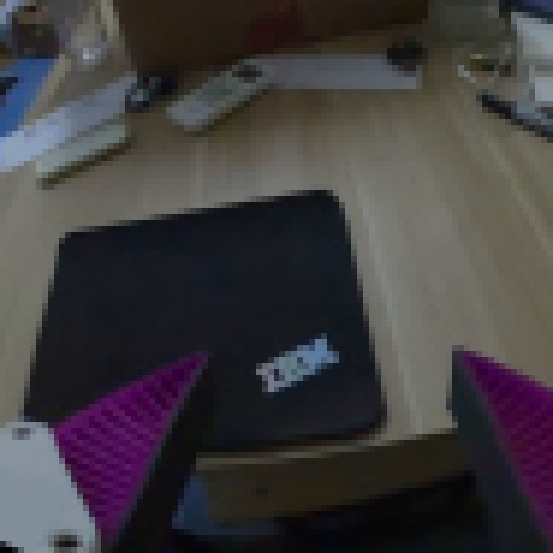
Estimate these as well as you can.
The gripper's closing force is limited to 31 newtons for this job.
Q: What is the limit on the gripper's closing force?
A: 31 newtons
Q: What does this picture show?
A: A gripper's two jaws reach toward a wooden desk holding a dark mat, with a remote control, papers and other items further back.
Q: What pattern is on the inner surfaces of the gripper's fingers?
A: They have a pattern of parallel ridges.
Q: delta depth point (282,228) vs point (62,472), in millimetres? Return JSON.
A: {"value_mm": 324}
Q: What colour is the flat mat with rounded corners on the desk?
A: It is black.
